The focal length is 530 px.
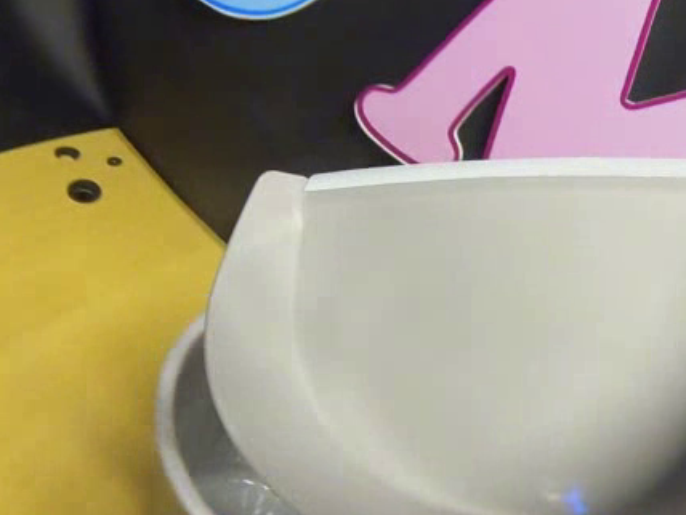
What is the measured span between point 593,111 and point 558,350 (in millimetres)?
301

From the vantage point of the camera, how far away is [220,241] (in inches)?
30.44

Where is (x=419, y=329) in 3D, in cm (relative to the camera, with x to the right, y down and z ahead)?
(2.6, 2.8, 17.4)

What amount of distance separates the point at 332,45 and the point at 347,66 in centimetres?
3.2

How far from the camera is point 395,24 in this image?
0.437 metres

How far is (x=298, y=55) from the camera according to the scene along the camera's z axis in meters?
0.505

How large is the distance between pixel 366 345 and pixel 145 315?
0.484 meters

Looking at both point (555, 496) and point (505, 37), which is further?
point (505, 37)

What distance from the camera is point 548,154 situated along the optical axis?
0.401 m

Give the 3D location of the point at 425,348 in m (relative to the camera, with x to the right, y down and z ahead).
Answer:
(0.027, 0.035, 0.170)

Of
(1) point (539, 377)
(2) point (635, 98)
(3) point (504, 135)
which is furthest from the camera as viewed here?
(3) point (504, 135)

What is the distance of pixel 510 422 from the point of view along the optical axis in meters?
0.149

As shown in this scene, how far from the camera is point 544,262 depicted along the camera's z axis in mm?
165

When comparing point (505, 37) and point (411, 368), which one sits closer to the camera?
point (411, 368)

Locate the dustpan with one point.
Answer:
(544, 344)

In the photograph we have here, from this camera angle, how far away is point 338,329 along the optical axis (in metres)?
0.183

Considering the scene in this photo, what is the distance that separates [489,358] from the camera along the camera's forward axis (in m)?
0.161

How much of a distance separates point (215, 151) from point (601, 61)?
1.482ft
